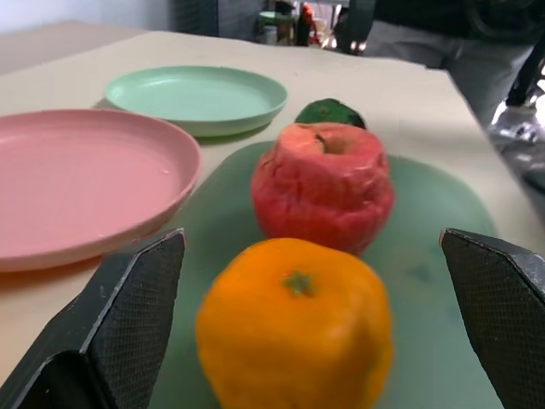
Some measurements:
How far off is the spot at x=158, y=306 from whoever took this picture? No need to be exact. Tell me briefly. From the lens, the spot at x=158, y=306 is about 8 cm away.
How far off is the spot at x=170, y=248 from whoever took this picture? No need to be exact. Tell me briefly. From the lens, the spot at x=170, y=248 is about 9 cm away.
How far off is the spot at x=219, y=299 from whoever took this picture? No need to be exact. Tell me briefly. From the lens, the spot at x=219, y=299 is about 12 cm away.
